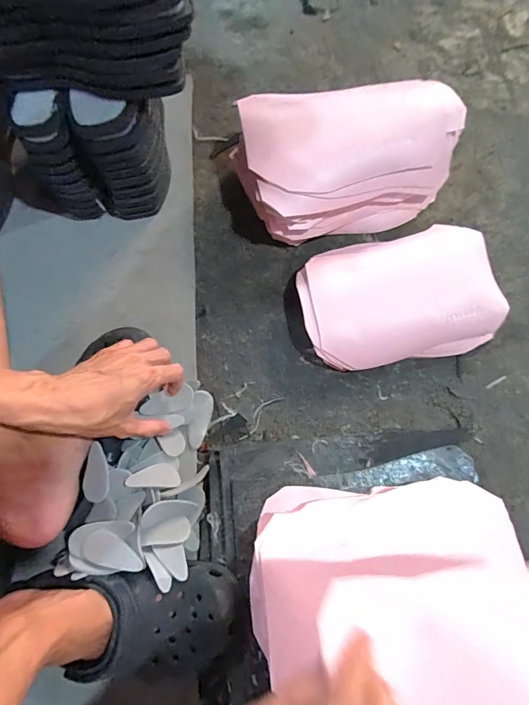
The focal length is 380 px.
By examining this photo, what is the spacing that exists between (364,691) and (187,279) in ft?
1.631

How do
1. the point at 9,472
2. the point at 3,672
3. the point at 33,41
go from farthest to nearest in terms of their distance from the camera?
the point at 33,41, the point at 9,472, the point at 3,672

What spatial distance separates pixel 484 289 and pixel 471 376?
4.66 inches

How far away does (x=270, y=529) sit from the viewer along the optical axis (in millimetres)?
403

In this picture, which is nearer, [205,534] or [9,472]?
[9,472]

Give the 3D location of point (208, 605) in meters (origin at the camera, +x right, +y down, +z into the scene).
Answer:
(-0.058, 0.264, 0.398)

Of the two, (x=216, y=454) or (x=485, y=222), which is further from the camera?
(x=485, y=222)

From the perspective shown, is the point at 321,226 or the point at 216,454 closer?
the point at 216,454

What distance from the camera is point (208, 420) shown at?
50.7 cm

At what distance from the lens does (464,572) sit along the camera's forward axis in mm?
333

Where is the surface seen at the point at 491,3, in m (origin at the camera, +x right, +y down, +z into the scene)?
(0.419, -0.645, 0.707)

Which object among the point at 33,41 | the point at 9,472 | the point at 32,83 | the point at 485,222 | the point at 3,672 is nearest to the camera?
the point at 3,672

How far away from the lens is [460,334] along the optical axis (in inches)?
20.36

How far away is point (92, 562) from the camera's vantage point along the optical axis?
1.336 feet

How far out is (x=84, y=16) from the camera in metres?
0.393

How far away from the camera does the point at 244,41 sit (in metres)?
0.694

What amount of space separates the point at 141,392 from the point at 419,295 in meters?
0.375

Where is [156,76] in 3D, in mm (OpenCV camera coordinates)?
(-125, -320, 445)

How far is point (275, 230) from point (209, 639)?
1.661 feet

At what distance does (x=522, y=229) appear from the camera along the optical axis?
57.9 cm

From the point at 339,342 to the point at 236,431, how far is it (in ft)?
0.602

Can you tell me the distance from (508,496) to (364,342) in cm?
25.9

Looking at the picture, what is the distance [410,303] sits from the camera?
0.514 metres
